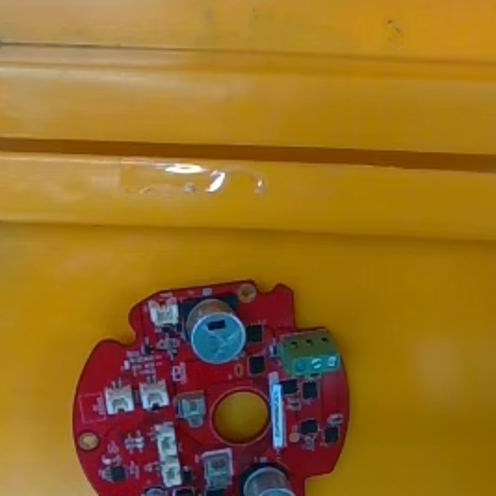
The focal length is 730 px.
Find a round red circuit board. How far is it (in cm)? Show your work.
Location: (147, 424)
Endpoints: (77, 446), (343, 378)
Size in pixels = √((343 - 77)² + (446 - 378)²) = 275 px
Real size ≈ 9.0 cm
Depth = focal length · real size / size in pixels = 730 · 9.0 / 275 = 23.9 cm
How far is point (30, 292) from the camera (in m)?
0.23
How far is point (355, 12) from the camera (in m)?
0.21
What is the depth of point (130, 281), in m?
0.23
